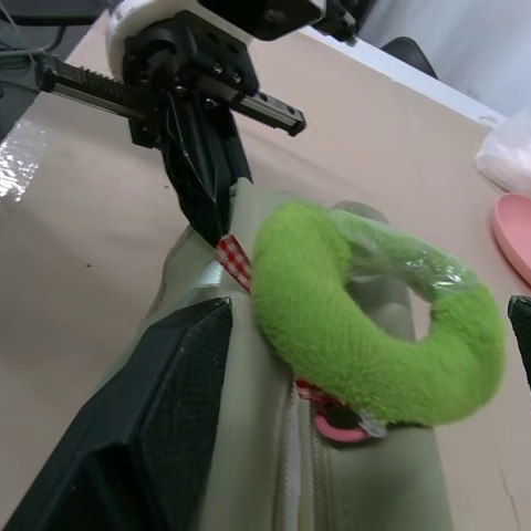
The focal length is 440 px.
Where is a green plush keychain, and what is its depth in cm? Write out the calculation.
Location: (431, 381)
Opposite edges: (252, 269), (502, 372)
Apparent size = √((502 − 252)² + (372 − 269)²) = 270 px
Actual size ≈ 7.1 cm
Distance = focal length × actual size ÷ apparent size = 440 × 7.1 ÷ 270 = 11.6 cm
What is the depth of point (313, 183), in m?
0.43
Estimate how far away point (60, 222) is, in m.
0.28
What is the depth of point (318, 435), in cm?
11.3
